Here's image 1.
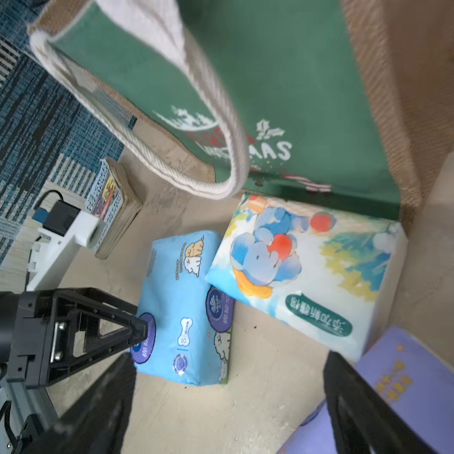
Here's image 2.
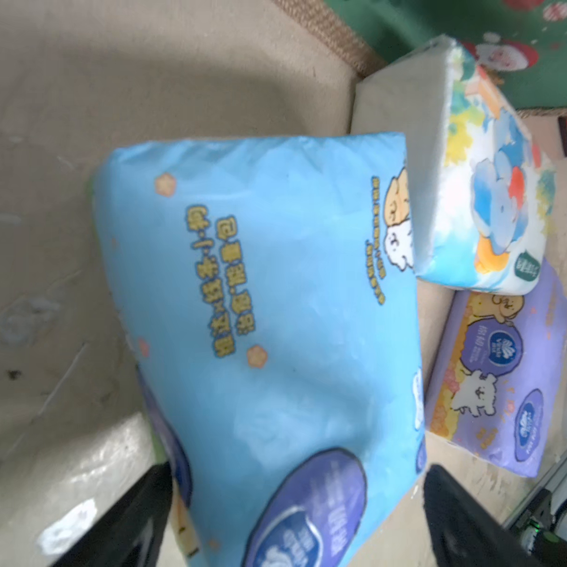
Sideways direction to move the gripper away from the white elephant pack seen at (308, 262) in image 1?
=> left
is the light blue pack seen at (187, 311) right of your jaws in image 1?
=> no
